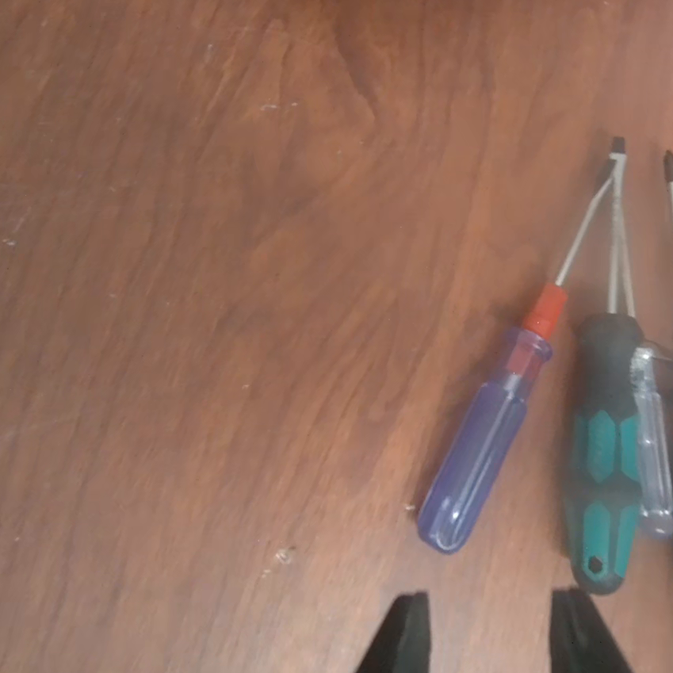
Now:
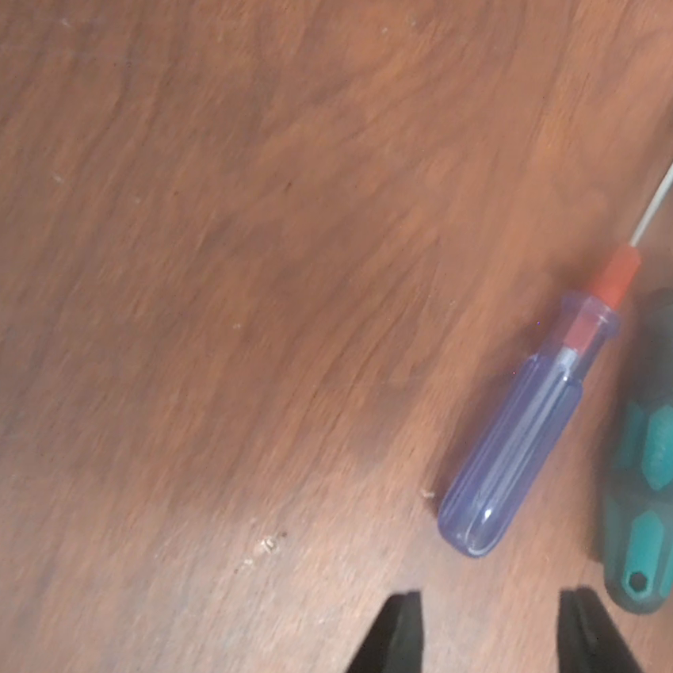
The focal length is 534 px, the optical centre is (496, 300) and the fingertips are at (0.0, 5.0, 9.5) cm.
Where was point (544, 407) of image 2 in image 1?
[494, 423]
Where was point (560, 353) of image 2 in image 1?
[507, 378]
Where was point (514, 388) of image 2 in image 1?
[471, 411]
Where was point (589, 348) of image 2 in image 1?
[527, 372]
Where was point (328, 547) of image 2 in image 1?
[330, 556]
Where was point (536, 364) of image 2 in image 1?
[487, 390]
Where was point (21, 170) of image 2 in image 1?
[88, 293]
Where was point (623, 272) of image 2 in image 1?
[551, 306]
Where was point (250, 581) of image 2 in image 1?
[270, 586]
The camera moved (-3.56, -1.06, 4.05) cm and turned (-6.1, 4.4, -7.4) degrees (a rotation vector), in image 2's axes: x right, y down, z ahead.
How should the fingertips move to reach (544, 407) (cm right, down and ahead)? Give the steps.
Match in image 1: (494, 423)
Lens distortion: small
Corrected for the turn = (494, 423) rotated by (6.1, -4.4, 7.4) degrees = (441, 361)
Parallax in x = 441 - 544 = -103 px
Pixels from centre = 441 - 496 = -55 px
Depth = (focal length × move right - pixels from centre × move ahead) / parallax = (534 × (-3.56) - (-55) × 4.05) / (-103) = (-1901.04 - (-222.75)) / (-103) = -1678.29 / (-103) = 16.3 cm
Right of the camera ≈ 1.5 cm
Down from the camera ≈ 3.0 cm
Offset = (right, down, depth) - fingertips = (1.5, 3.0, 16.3) - (0.0, 5.0, 9.5) = (1.5, -2.0, 6.8) cm
Between the fingers? no
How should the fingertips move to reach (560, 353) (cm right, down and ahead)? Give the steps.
Match in image 1: (507, 378)
Lens distortion: small
Corrected for the turn = (507, 378) rotated by (6.1, -4.4, 7.4) degrees = (460, 319)
Parallax in x = 460 - 560 = -100 px
Pixels from centre = 460 - 496 = -36 px
Depth = (focal length × move right - pixels from centre × move ahead) / parallax = (534 × (-3.56) - (-36) × 4.05) / (-100) = (-1901.04 - (-145.8)) / (-100) = -1755.24 / (-100) = 17.6 cm
Right of the camera = (x - centre x) × depth / focal length = (560 - 496) × 17.6 / 534 = 2.1 cm
Down from the camera = (y - centre y) × depth / focal length = (353 - 300) × 17.6 / 534 = 1.7 cm
Offset = (right, down, depth) - fingertips = (2.1, 1.7, 17.6) - (0.0, 5.0, 9.5) = (2.1, -3.3, 8.1) cm
Between the fingers? no
